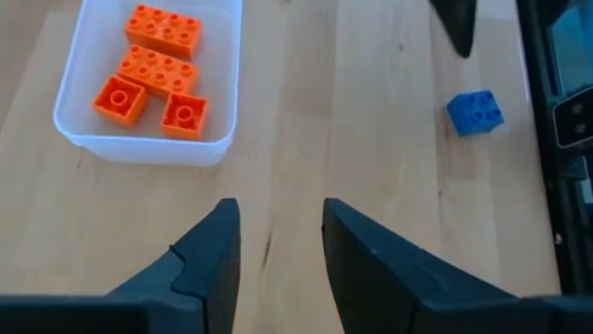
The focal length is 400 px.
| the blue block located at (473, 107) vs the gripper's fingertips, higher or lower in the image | Higher. |
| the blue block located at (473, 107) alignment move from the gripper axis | 0.190 m right and 0.024 m down. |
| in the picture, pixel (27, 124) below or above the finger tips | Above. |
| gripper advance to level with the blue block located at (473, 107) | 0.238 m. |
